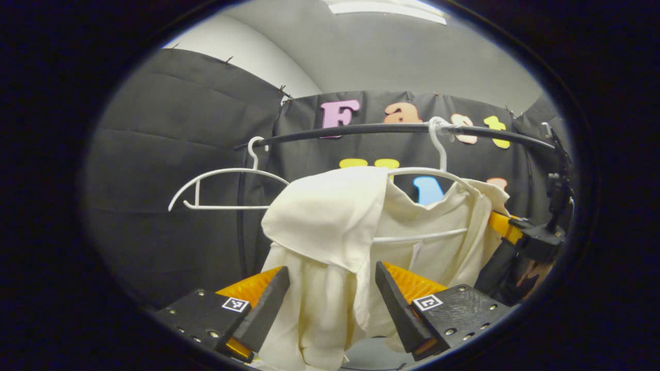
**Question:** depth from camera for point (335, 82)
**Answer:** 203.8 cm

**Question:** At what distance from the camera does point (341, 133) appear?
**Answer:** 26.7 cm

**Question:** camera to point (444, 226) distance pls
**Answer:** 18.4 cm

